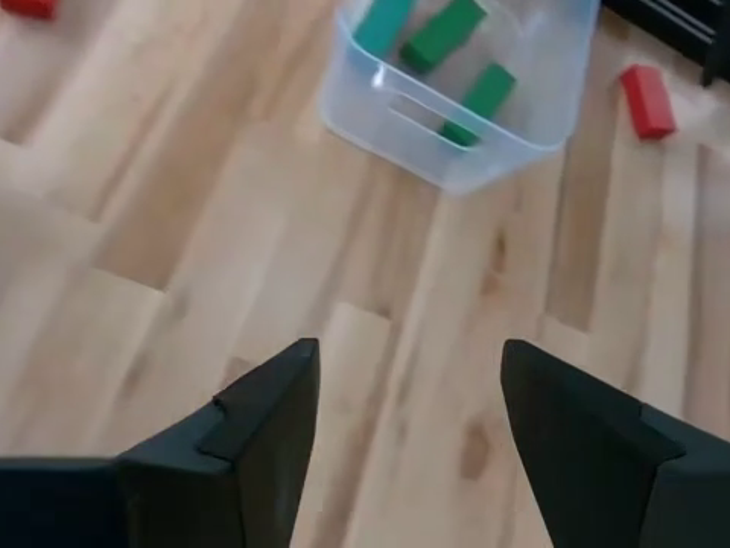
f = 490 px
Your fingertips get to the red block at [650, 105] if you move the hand 21.5 centimetres to the right, 5.2 centimetres up and 33.0 centimetres forward.
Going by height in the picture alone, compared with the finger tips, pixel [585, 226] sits higher.
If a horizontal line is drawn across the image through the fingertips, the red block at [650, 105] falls above it.
